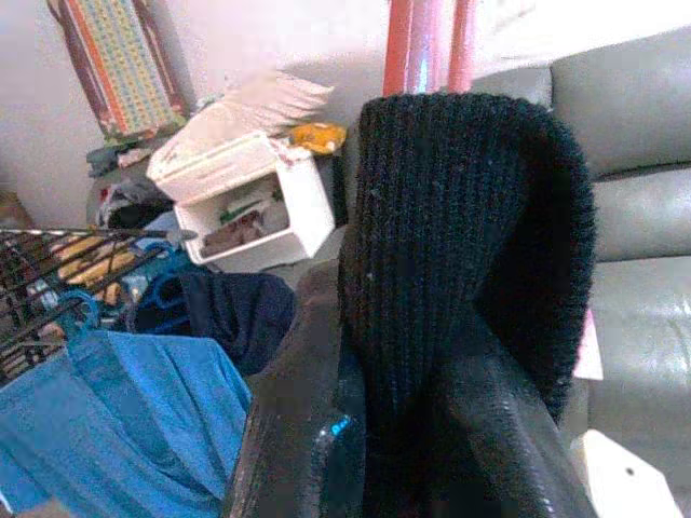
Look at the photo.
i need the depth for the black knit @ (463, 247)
6.0 centimeters

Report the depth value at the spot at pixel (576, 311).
6.9 centimeters

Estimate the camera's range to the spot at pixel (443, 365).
6.2 centimeters

